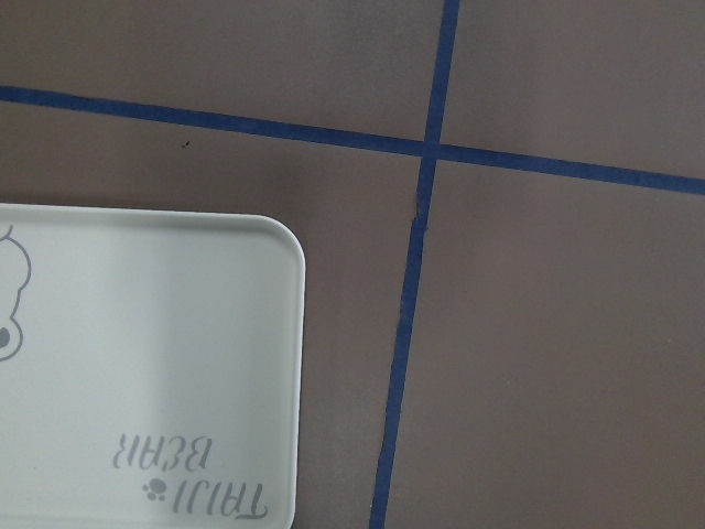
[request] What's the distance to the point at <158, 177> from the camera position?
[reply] 336mm
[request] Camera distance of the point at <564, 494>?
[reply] 346mm
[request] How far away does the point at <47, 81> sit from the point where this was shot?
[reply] 334mm
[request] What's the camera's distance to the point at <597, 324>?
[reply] 341mm
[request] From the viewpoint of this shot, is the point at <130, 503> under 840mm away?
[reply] yes
